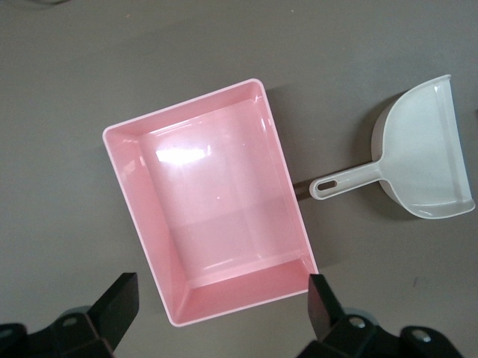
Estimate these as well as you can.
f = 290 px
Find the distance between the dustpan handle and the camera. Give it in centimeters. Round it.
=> 46 cm.
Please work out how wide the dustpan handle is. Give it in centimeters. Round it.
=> 3 cm.
